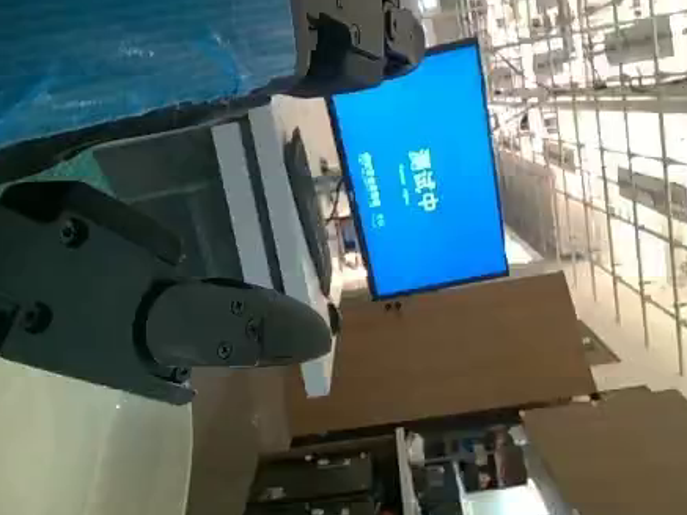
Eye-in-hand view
From the spot at <367, 151> to the plate at pixel <19, 478> it is 4.0 ft.
In terms of distance to the camera, between the plate at pixel <19, 478> and the spot at <577, 60> the larger belongs to the spot at <577, 60>.
The spot at <654, 21> appears at a camera distance of 12.3 ft.
